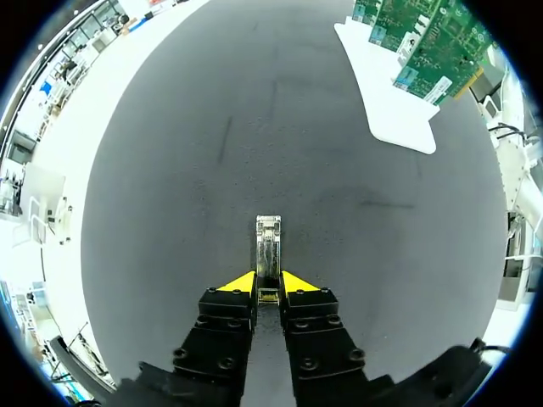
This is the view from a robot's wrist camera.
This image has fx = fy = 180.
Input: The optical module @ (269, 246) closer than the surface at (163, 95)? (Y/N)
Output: Y.
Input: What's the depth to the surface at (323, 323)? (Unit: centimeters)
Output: Approx. 6.7 cm.
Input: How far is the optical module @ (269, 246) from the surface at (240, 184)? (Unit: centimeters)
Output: Approx. 4.5 cm.
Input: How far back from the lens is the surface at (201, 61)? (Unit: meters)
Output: Approx. 0.146 m.
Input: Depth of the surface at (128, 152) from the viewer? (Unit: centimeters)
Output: Approx. 12.8 cm.
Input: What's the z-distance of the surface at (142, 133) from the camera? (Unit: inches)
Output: Approx. 5.1 in.
